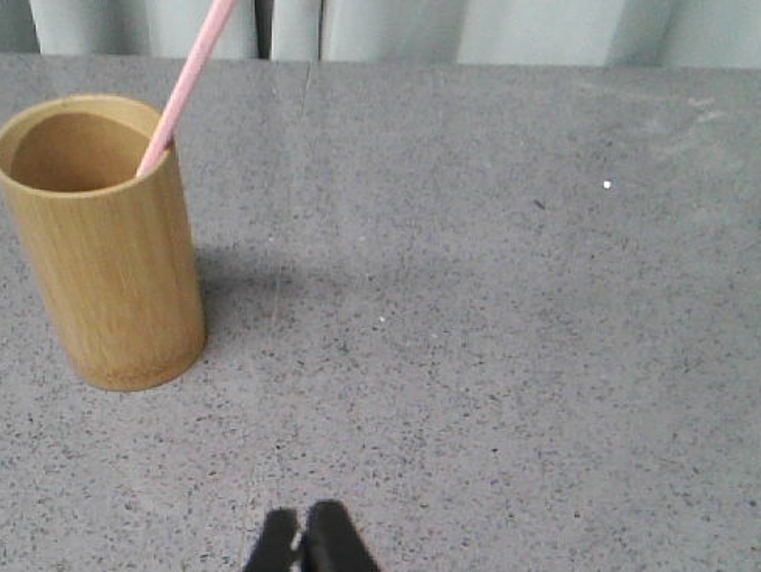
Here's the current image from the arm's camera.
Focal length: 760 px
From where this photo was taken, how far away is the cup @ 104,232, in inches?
~12.8 in

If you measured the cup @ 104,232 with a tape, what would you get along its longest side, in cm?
~14.6 cm

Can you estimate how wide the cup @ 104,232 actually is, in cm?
~7.4 cm

